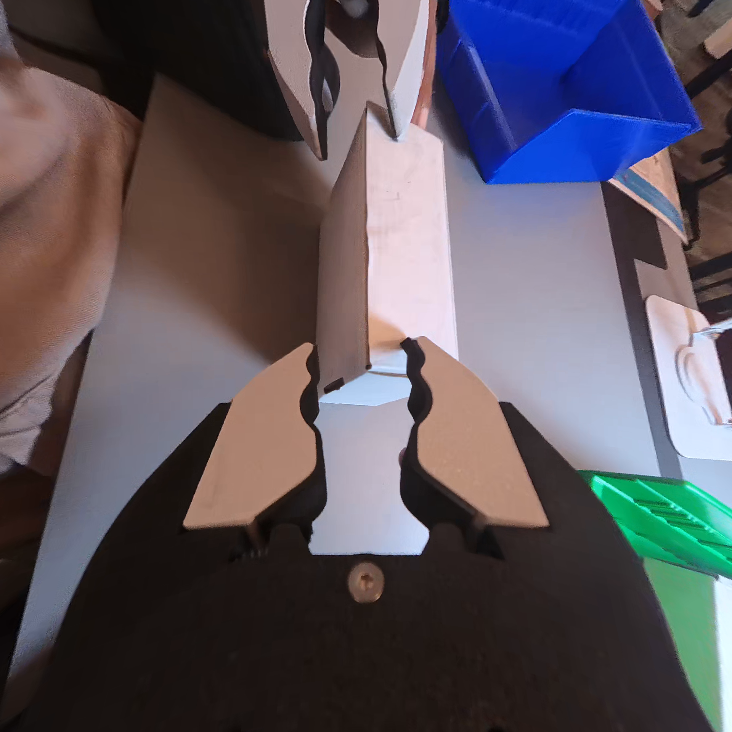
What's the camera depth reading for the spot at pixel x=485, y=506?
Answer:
The depth is 6.4 cm.
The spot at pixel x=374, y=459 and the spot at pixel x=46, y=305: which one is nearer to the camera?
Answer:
The spot at pixel x=46, y=305, by the look of it.
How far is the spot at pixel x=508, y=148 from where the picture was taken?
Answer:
Around 31.3 cm.
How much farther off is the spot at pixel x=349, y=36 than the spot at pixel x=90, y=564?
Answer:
Depth difference is 15.0 cm.
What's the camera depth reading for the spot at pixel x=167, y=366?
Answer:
19.9 cm.
